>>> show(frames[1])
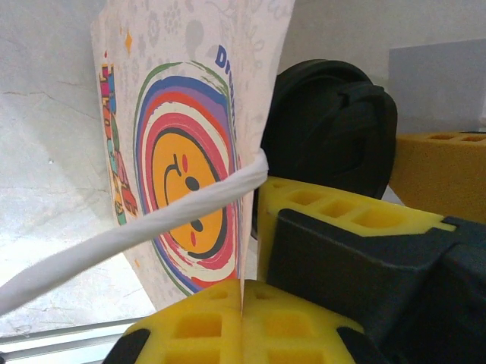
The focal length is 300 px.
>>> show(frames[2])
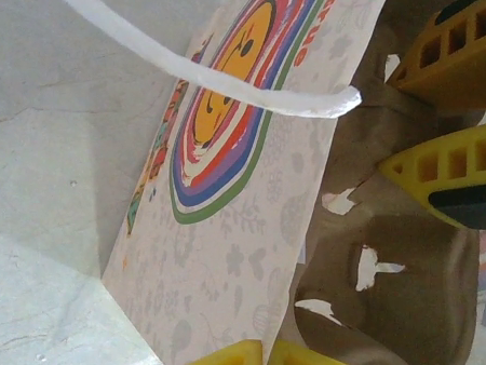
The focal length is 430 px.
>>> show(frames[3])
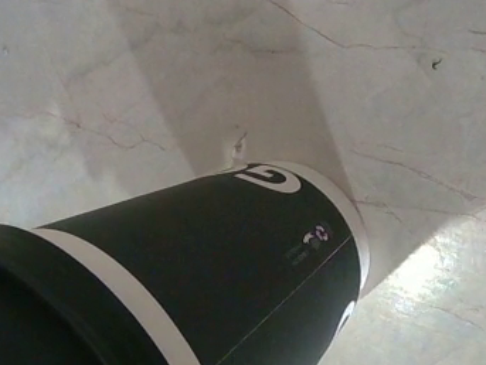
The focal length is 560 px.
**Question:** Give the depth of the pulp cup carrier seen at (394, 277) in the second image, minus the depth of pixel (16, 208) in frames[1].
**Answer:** -0.080 metres

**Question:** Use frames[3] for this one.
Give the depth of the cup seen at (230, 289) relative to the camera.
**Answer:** approximately 0.120 metres

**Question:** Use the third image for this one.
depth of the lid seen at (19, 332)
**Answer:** approximately 0.096 metres

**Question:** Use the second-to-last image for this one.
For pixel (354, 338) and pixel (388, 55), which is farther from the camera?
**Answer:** pixel (388, 55)

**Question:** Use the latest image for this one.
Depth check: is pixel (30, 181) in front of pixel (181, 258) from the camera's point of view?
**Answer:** no

